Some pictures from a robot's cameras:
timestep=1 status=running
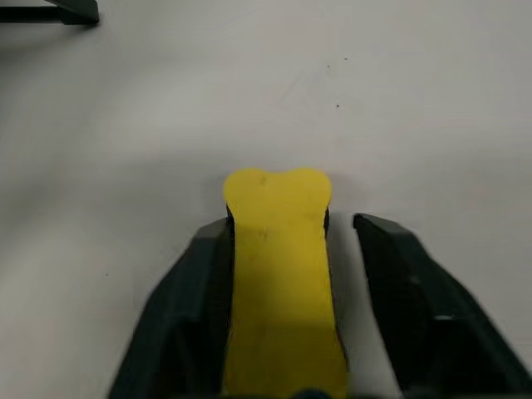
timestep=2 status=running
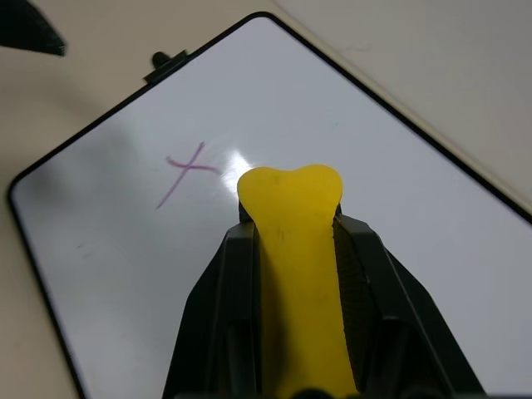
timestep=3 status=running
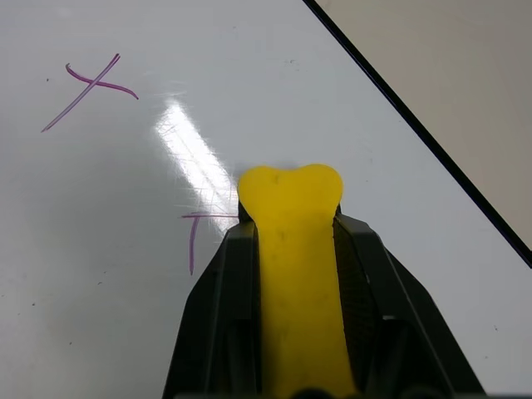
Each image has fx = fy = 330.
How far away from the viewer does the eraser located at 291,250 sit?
The camera is 91mm from the eraser located at 291,250.
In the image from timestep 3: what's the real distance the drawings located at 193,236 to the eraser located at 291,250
Looks like 46mm.
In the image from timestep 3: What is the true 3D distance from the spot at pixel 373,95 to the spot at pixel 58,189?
About 135mm apart.
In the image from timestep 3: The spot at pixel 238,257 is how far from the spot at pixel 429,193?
Close to 94mm.
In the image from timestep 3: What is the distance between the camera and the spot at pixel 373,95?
Its depth is about 144mm.
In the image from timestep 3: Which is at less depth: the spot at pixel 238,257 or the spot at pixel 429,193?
The spot at pixel 238,257 is nearer.
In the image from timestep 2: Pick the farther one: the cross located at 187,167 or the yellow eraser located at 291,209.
My answer is the cross.
